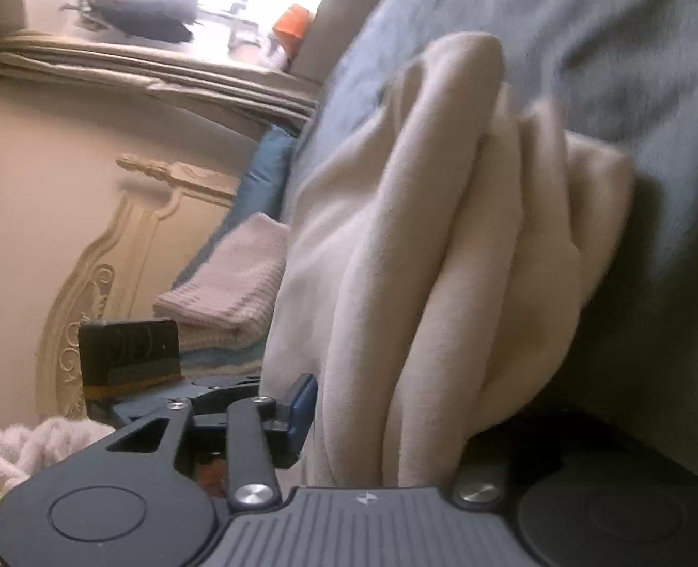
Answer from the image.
(1) Where along the depth axis is the spot at pixel x=174, y=91, counting from the camera? Give it in cm.
Solution: 163.4
(2) Where along the depth axis is the spot at pixel x=236, y=309, counting from the camera? Give it in cm.
Solution: 68.5
(3) Where along the depth axis is the spot at pixel x=222, y=300, counting from the camera? Give it in cm.
Solution: 70.4
(4) Where along the depth axis is the spot at pixel x=360, y=325, counting from the camera? Give it in cm.
Solution: 8.3
(5) Where along the depth axis is the spot at pixel x=384, y=384, counting from the camera? Give it in cm.
Solution: 8.1
